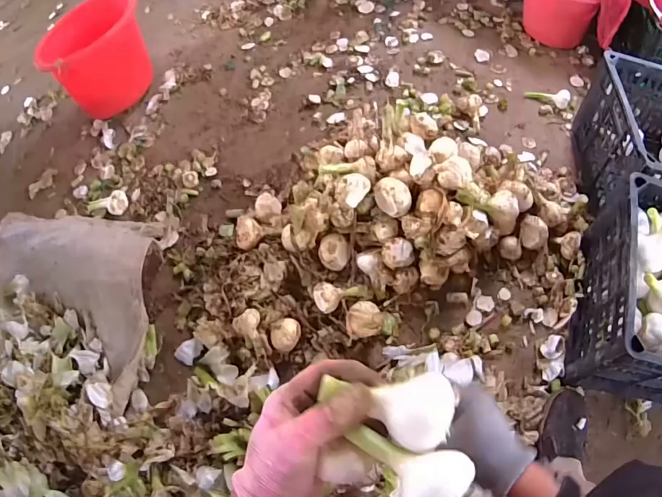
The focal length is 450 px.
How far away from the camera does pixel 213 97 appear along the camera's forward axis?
1061mm

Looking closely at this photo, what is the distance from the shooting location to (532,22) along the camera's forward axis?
1.018 m

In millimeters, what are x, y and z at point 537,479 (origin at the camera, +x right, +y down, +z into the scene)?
(159, 185, 290)

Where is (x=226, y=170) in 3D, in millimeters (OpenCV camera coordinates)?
(-230, -168, 943)

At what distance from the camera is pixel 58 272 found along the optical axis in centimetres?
82.2

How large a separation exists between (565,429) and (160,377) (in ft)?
2.286

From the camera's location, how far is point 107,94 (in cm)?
94.8

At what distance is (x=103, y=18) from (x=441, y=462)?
114.9cm

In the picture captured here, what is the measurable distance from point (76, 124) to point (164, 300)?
2.237ft

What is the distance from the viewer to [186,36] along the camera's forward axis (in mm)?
1209

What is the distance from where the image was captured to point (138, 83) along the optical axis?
100.9 cm

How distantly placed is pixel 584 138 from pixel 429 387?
82.6 centimetres

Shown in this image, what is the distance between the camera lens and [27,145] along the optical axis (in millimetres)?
1099

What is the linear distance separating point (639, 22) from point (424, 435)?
119.8cm

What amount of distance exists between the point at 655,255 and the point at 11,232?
132.3 cm

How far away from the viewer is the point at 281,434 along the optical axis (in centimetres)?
26.4

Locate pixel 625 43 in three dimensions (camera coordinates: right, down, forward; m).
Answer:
(0.808, -0.589, 0.946)

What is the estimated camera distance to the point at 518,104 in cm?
94.9
